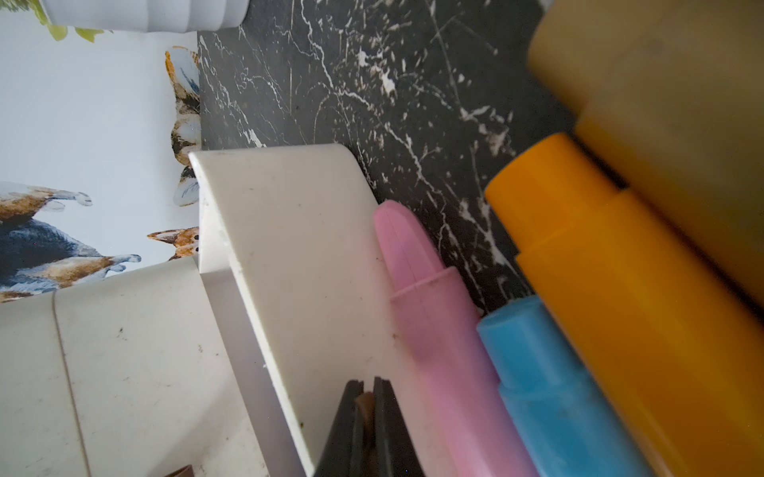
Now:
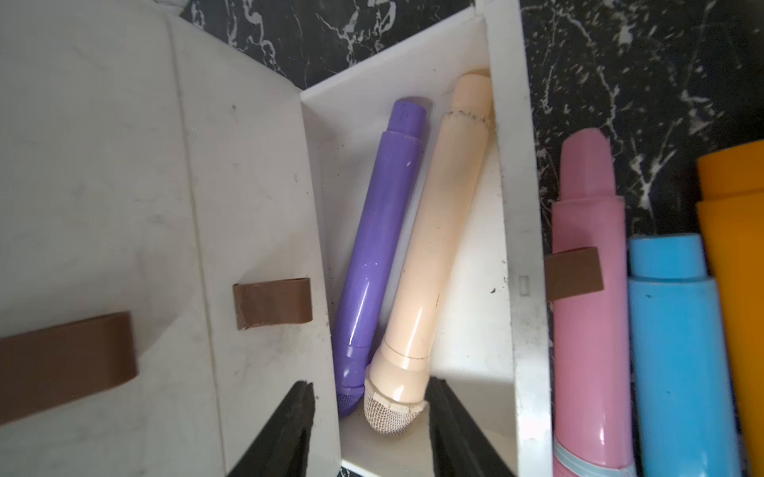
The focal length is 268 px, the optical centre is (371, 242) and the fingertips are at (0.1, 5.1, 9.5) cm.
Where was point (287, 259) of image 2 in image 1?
[200, 437]
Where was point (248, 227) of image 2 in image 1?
[149, 430]
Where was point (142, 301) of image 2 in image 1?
out of view
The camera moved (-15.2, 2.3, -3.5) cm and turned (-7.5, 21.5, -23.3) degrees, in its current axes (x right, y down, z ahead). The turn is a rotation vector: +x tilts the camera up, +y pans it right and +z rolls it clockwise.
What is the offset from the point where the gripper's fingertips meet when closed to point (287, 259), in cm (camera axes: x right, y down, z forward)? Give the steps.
Match in image 1: (200, 437)
Lens distortion: small
With the camera's turn undone = (200, 437) rotated by (7.5, -21.5, 23.3) degrees = (-67, 330)
Parallax in x = -67 - 287 = -354 px
Pixels from centre = -67 - 371 = -438 px
Depth = (focal length * move right - pixels from centre * move ahead) / parallax = (268 * (-15.2) - (-438) * (-3.5)) / (-354) = (-4073.6 - 1533) / (-354) = -5606.6 / (-354) = 15.8 cm
Right of the camera = (x - centre x) * depth / focal length = (287 - 371) * 15.8 / 268 = -5.0 cm
Down from the camera = (y - centre y) * depth / focal length = (259 - 242) * 15.8 / 268 = 1.0 cm
From the fingertips = (right, down, depth) - fingertips = (-5.0, 1.0, 15.8) - (0.1, 5.1, 9.5) = (-5.1, -4.1, 6.3) cm
If I closed now, would that point be between the fingertips? no
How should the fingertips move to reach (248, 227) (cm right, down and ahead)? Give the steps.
Match in image 1: (149, 430)
Lens distortion: small
With the camera's turn undone = (149, 430) rotated by (7.5, -21.5, 23.3) degrees = (-180, 301)
Parallax in x = -180 - 248 = -428 px
Pixels from centre = -180 - 371 = -551 px
Depth = (focal length * move right - pixels from centre * move ahead) / parallax = (268 * (-15.2) - (-551) * (-3.5)) / (-428) = (-4073.6 - 1928.5) / (-428) = -6002.1 / (-428) = 14.0 cm
Right of the camera = (x - centre x) * depth / focal length = (248 - 371) * 14.0 / 268 = -6.4 cm
Down from the camera = (y - centre y) * depth / focal length = (227 - 242) * 14.0 / 268 = -0.8 cm
From the fingertips = (right, down, depth) - fingertips = (-6.4, -0.8, 14.0) - (0.1, 5.1, 9.5) = (-6.5, -5.9, 4.5) cm
If I closed now, would that point be between the fingertips? no
